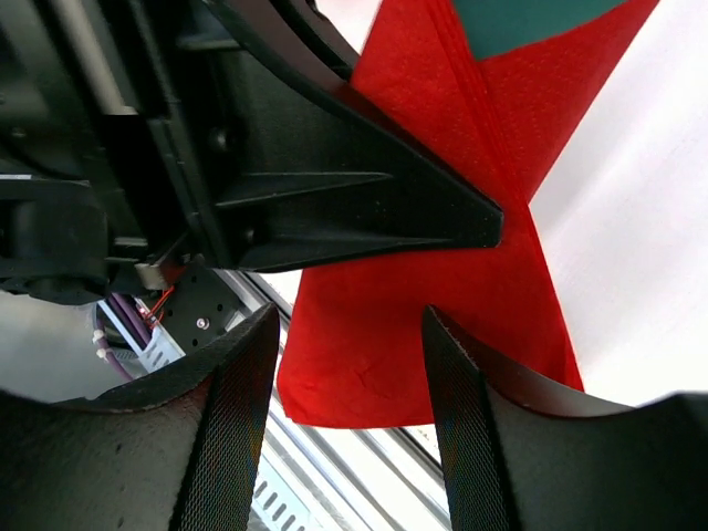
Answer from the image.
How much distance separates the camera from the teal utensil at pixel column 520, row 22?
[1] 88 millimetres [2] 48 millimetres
[1] 88 millimetres
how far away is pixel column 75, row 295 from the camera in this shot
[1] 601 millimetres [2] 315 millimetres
[2] 315 millimetres
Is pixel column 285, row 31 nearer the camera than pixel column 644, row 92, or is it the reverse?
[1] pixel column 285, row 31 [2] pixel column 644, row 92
[1] pixel column 285, row 31
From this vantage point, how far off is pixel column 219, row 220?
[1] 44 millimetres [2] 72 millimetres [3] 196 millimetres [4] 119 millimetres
[4] 119 millimetres
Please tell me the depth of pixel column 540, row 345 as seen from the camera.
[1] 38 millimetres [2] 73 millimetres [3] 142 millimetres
[3] 142 millimetres
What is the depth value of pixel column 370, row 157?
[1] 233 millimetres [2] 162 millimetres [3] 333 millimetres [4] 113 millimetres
[4] 113 millimetres
